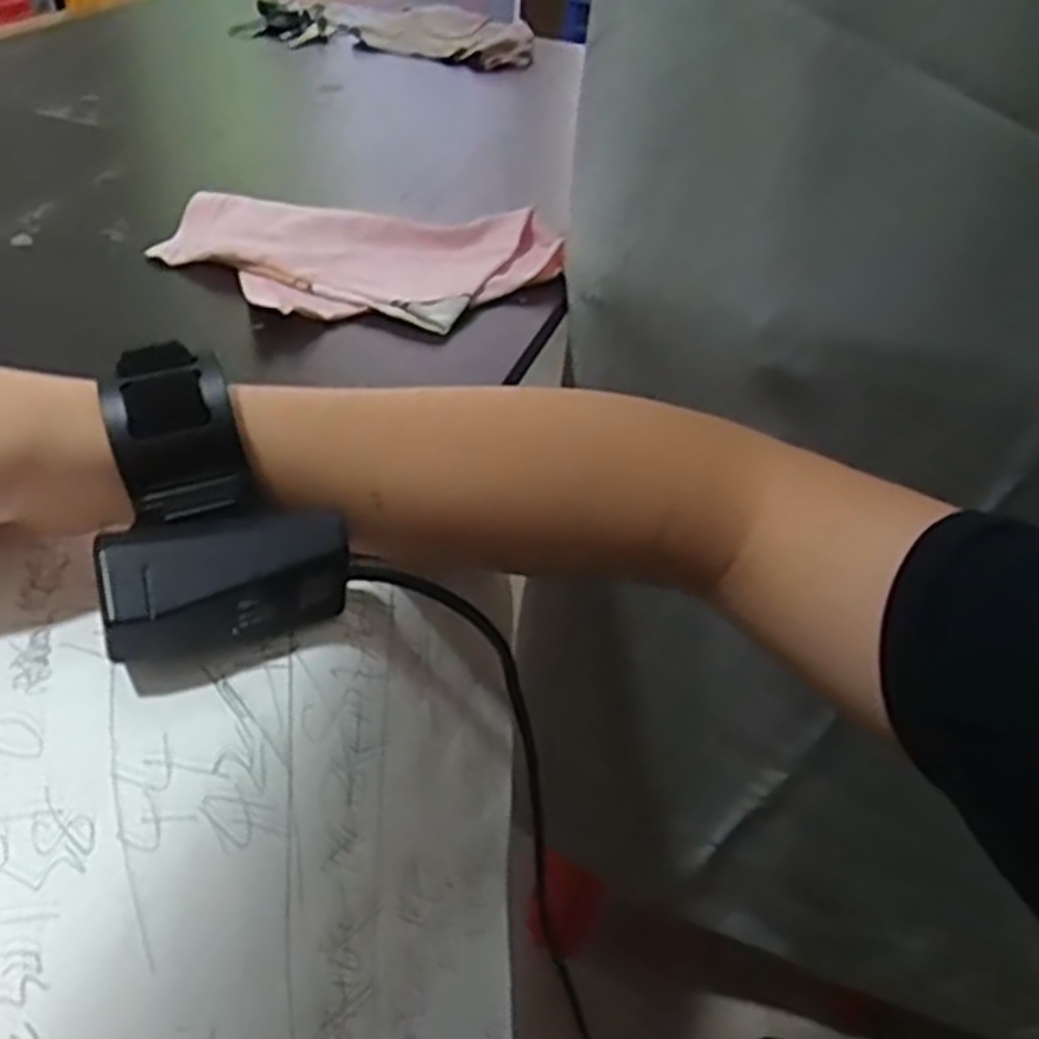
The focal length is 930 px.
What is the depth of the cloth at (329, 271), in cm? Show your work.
Opposite edges: (144, 252), (561, 271)
Actual span: about 22.0 cm
Apparent span = sqrt((561 - 144)^2 + (271 - 252)^2) = 417 px
Depth = focal length * actual span / apparent span = 930 * 22.0 / 417 = 49.1 cm
